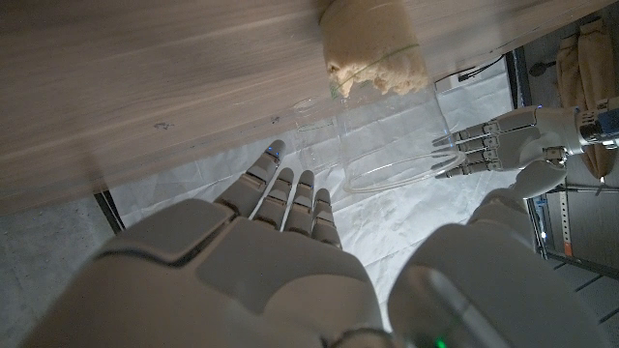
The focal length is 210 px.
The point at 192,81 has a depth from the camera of 7.5 inches.
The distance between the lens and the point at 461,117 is 35.4 inches.
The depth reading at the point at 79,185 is 17.7 inches.
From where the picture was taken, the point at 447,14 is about 9.4 inches away.
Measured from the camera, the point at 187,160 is 25.8 inches away.
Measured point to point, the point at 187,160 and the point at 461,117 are 41.5 inches apart.
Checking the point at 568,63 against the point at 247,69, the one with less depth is the point at 247,69.
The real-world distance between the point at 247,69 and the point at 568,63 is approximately 83.2 inches.
